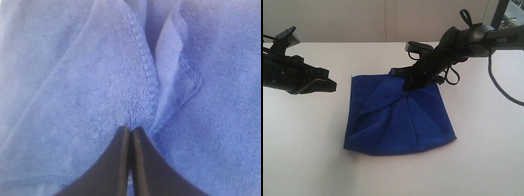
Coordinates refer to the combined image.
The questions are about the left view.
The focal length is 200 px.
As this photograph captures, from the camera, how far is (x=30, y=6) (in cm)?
19.2

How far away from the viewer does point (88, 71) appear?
0.531 feet

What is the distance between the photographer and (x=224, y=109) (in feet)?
0.412

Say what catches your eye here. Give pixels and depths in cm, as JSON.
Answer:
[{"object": "stitched hem", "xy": [146, 66], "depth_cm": 14.0}]

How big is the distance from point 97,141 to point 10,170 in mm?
99

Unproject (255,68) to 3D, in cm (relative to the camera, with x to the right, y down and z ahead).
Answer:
(7.4, -1.2, 12.1)

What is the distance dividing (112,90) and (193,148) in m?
0.069

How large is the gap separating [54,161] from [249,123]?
0.148m

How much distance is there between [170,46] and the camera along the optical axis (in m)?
0.135

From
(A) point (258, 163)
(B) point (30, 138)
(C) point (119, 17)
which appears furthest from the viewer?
(B) point (30, 138)

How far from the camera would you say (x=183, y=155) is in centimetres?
13.3

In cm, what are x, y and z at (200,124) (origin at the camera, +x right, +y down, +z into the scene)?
(4.5, 2.3, 13.0)

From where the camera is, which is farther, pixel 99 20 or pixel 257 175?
pixel 99 20

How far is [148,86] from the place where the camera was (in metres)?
0.138

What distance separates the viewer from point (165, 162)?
0.081 metres

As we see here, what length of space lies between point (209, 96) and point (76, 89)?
0.102 m

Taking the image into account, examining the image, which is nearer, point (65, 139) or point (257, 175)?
point (257, 175)

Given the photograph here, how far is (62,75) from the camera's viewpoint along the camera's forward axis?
6.77 inches
